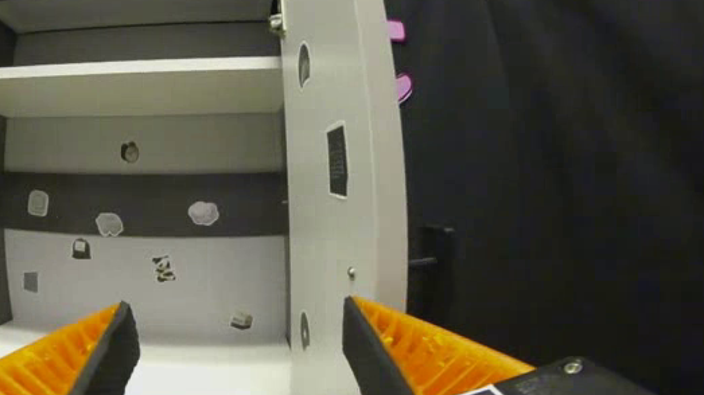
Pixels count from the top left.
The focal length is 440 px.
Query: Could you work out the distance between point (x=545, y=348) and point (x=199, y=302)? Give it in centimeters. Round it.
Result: 80 cm
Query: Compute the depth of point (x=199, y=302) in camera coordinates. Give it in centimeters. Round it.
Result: 70 cm
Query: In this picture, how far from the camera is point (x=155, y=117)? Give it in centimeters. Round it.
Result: 66 cm
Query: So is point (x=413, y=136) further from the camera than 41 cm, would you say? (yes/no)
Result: yes
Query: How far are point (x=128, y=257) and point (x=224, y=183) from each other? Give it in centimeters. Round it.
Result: 22 cm
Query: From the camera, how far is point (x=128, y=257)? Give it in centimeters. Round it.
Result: 66 cm
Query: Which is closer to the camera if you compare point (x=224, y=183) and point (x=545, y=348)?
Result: point (x=224, y=183)
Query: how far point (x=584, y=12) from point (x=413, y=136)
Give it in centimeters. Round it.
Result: 53 cm
